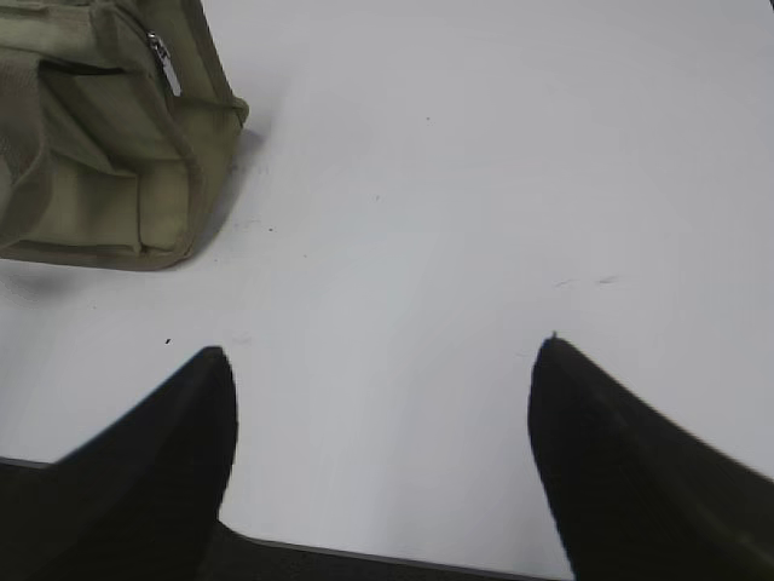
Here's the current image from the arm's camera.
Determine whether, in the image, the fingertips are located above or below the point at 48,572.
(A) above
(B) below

(A)

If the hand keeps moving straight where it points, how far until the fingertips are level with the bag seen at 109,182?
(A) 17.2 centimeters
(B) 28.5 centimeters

(B)

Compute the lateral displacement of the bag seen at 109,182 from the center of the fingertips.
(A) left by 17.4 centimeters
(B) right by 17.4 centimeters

(A)

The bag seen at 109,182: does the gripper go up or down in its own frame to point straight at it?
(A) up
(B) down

(B)

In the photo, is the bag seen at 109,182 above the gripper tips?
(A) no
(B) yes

(B)

